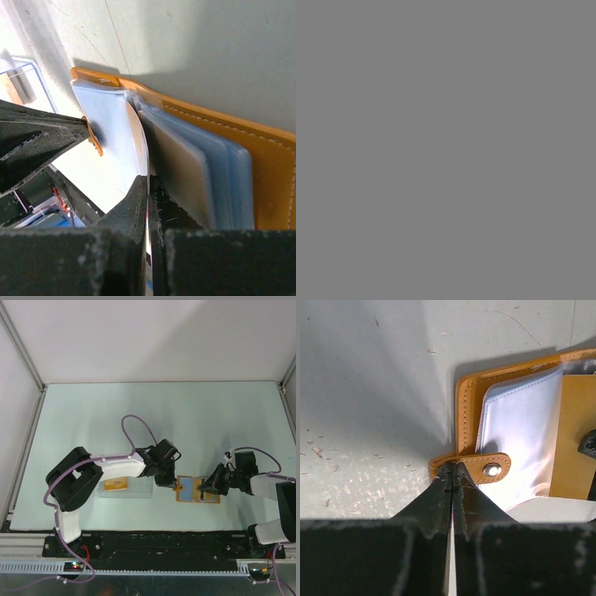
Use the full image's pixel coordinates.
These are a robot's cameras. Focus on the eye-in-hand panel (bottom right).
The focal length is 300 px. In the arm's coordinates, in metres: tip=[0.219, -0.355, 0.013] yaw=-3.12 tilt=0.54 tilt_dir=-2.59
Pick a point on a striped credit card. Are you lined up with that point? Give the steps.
Striped credit card: at (581, 432)
Spot straight below the gripper: (447, 463)
Gap right in the image ≈ 0.080 m
Gap up in the image ≈ 0.002 m
Image right, in the arm's axes = (cos(yaw), sin(yaw)) = (cos(-3.12), sin(-3.12)) = (-1.000, -0.022)
Image up, in the arm's axes = (-sin(yaw), cos(yaw)) = (0.022, -1.000)
Move = gap right × image right + gap up × image up = 0.080 × (-1.000, -0.022) + 0.002 × (0.022, -1.000) = (-0.080, -0.004) m
Target = tip + move = (0.219, -0.355) + (-0.080, -0.004) = (0.139, -0.359) m
Length of the move = √((-0.080)² + (-0.004)²) = 0.080 m
Lined up (within 0.02 m)? 0.080 ≥ 0.02, so no
